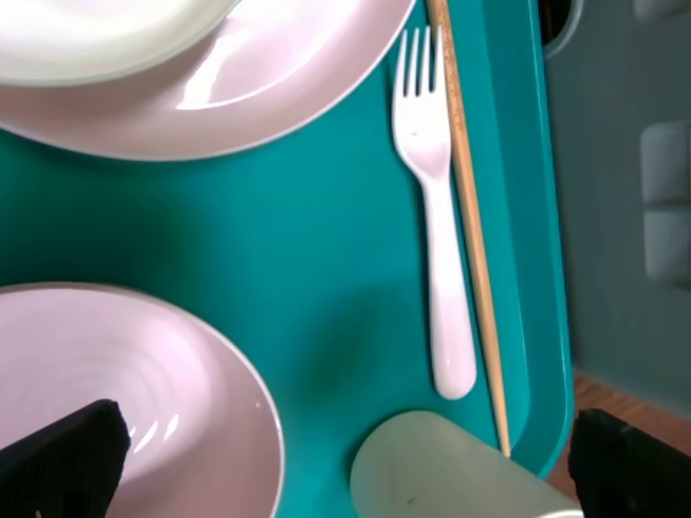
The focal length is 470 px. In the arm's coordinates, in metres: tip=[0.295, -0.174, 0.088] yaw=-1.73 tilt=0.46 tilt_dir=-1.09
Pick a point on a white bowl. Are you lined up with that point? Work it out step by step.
White bowl: at (39, 42)
Spot straight below the gripper: (257, 302)
Error right in the picture ~ -0.064 m
Error up in the picture ~ 0.087 m
Picture right, in the arm's axes = (cos(yaw), sin(yaw)) = (cos(-1.73), sin(-1.73)) = (-0.159, -0.987)
Picture up, in the arm's axes = (-sin(yaw), cos(yaw)) = (0.987, -0.159)
Move = error right * picture right + error up * picture up = -0.064 * (-0.159, -0.987) + 0.087 * (0.987, -0.159) = (0.096, 0.049) m
Goal = tip + move = (0.295, -0.174) + (0.096, 0.049) = (0.391, -0.125) m
Distance to move = sqrt(0.096**2 + 0.049**2) = 0.108 m
Lined up (within 0.02 m)? 0.108 >= 0.02, so no
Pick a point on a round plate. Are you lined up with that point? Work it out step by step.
Round plate: at (292, 51)
Spot straight below the gripper: (257, 302)
Error right in the picture ~ 0.012 m
Error up in the picture ~ 0.092 m
Picture right, in the arm's axes = (cos(yaw), sin(yaw)) = (cos(-1.73), sin(-1.73)) = (-0.159, -0.987)
Picture up, in the arm's axes = (-sin(yaw), cos(yaw)) = (0.987, -0.159)
Move = error right * picture right + error up * picture up = 0.012 * (-0.159, -0.987) + 0.092 * (0.987, -0.159) = (0.089, -0.026) m
Goal = tip + move = (0.295, -0.174) + (0.089, -0.026) = (0.384, -0.200) m
Distance to move = sqrt(0.089**2 + (-0.026)**2) = 0.093 m
Lined up (within 0.02 m)? 0.093 >= 0.02, so no
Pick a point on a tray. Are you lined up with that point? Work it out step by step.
Tray: at (269, 235)
Spot straight below the gripper: (257, 302)
Error right in the picture ~ 0.005 m
Error up in the picture ~ 0.026 m
Picture right, in the arm's axes = (cos(yaw), sin(yaw)) = (cos(-1.73), sin(-1.73)) = (-0.159, -0.987)
Picture up, in the arm's axes = (-sin(yaw), cos(yaw)) = (0.987, -0.159)
Move = error right * picture right + error up * picture up = 0.005 * (-0.159, -0.987) + 0.026 * (0.987, -0.159) = (0.025, -0.009) m
Goal = tip + move = (0.295, -0.174) + (0.025, -0.009) = (0.320, -0.183) m
Distance to move = sqrt(0.025**2 + (-0.009)**2) = 0.027 m
Lined up (within 0.02 m)? 0.027 >= 0.02, so no
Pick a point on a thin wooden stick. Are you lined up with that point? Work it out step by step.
Thin wooden stick: at (494, 371)
Spot straight below the gripper: (257, 302)
Error right in the picture ~ 0.114 m
Error up in the picture ~ -0.045 m
Picture right, in the arm's axes = (cos(yaw), sin(yaw)) = (cos(-1.73), sin(-1.73)) = (-0.159, -0.987)
Picture up, in the arm's axes = (-sin(yaw), cos(yaw)) = (0.987, -0.159)
Move = error right * picture right + error up * picture up = 0.114 * (-0.159, -0.987) + (-0.045) * (0.987, -0.159) = (-0.063, -0.105) m
Goal = tip + move = (0.295, -0.174) + (-0.063, -0.105) = (0.232, -0.279) m
Distance to move = sqrt((-0.063)**2 + (-0.105)**2) = 0.122 m
Lined up (within 0.02 m)? 0.122 >= 0.02, so no
